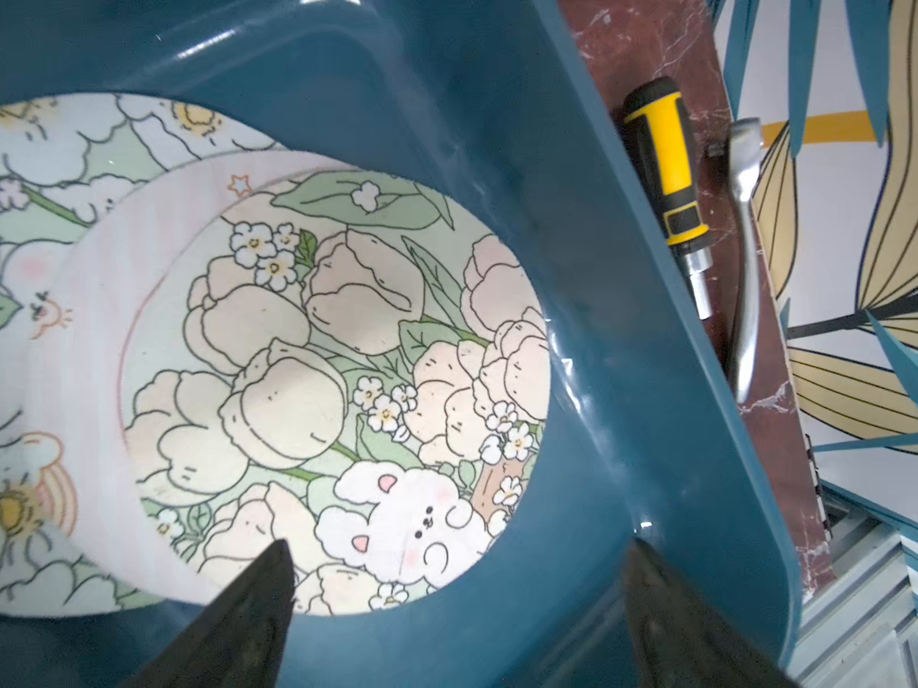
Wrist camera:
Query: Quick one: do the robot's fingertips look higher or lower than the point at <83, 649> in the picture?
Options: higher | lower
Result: higher
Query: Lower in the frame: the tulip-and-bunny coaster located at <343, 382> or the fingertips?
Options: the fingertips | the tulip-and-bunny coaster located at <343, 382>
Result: the fingertips
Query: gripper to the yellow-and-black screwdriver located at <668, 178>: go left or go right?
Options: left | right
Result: right
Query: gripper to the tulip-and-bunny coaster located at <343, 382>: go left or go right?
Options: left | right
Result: left
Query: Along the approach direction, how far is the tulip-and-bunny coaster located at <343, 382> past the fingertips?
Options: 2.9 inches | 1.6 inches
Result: 2.9 inches
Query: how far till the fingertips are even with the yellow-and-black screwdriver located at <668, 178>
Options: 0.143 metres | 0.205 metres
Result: 0.143 metres
